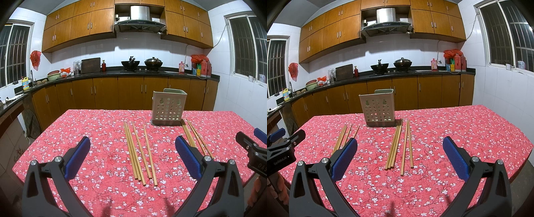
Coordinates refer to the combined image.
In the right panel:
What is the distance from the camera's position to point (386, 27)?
129.7cm

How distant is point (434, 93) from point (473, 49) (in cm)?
120.8

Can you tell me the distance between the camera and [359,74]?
1.869 meters

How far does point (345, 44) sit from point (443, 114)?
198.5 cm

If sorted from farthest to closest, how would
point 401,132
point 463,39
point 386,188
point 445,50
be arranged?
1. point 445,50
2. point 463,39
3. point 401,132
4. point 386,188

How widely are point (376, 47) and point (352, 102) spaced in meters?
1.156

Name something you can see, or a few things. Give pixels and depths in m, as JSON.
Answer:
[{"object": "beige perforated utensil holder", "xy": [378, 108], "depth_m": 0.391}]

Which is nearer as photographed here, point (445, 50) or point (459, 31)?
point (459, 31)

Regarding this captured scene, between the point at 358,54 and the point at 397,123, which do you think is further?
the point at 358,54

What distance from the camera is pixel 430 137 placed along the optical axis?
0.332m

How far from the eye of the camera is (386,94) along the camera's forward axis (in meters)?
0.364

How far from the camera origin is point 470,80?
152.7cm

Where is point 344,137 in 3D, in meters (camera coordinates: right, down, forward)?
(-0.223, 0.115, 0.355)

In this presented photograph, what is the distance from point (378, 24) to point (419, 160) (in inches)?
70.32

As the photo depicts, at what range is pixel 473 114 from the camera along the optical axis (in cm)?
45.1

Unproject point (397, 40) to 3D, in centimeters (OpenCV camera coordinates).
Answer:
(-6.8, -133.1, 171.1)

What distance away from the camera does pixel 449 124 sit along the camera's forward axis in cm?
39.3

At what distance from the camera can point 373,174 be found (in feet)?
0.689
